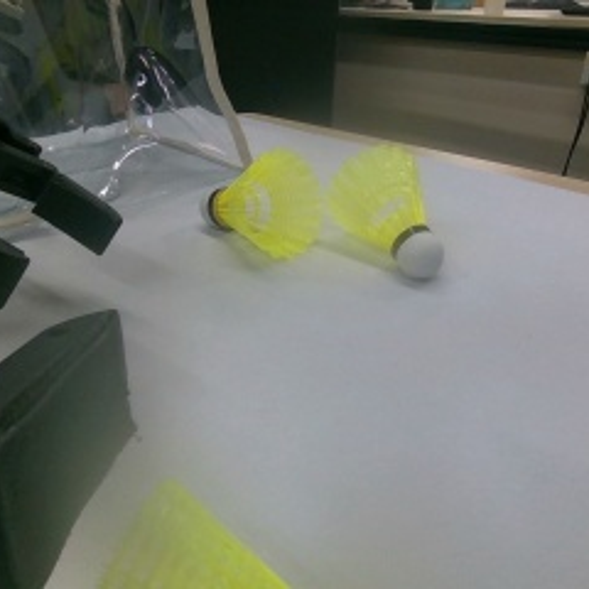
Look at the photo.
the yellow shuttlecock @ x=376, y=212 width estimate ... 4.7 cm
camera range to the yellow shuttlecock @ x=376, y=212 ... 31.4 cm
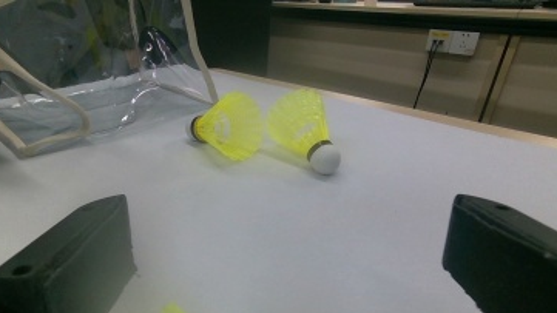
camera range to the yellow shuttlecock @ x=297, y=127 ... 30.7 cm
